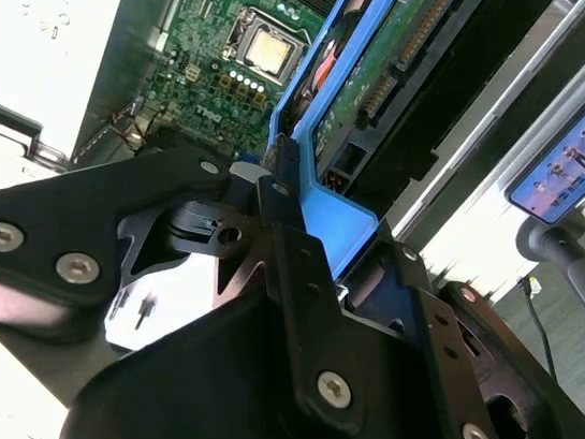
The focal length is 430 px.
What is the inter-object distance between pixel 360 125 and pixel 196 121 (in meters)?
0.337

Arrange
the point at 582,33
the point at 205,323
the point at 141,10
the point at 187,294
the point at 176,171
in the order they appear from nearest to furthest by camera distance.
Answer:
1. the point at 205,323
2. the point at 176,171
3. the point at 582,33
4. the point at 141,10
5. the point at 187,294

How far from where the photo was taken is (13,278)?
6.1cm

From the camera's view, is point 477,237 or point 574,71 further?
point 477,237

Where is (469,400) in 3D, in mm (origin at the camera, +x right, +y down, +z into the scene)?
(31, 32, 75)

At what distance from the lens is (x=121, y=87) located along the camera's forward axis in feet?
1.149

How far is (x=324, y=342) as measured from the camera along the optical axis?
72 millimetres

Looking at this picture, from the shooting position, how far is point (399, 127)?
0.122 meters

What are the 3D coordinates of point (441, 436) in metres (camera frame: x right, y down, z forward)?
(0.024, 0.034, 0.067)

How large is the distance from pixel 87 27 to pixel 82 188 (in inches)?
8.65

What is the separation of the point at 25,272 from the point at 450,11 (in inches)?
4.30

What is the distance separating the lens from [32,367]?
2.40 inches

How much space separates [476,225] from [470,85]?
0.445m

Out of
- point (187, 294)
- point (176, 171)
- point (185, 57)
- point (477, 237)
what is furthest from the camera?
point (187, 294)

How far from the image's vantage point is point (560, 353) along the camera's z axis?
1.886 m

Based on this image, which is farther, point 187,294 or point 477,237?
point 187,294

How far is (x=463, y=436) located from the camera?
2.65 inches

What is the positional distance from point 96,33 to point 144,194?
0.713 ft

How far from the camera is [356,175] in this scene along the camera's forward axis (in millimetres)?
131

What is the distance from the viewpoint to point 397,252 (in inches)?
4.90

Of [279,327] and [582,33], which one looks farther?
[582,33]

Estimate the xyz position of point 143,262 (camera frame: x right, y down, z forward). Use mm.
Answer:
(-35, 10, 99)

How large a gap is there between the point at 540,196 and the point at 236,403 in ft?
1.681
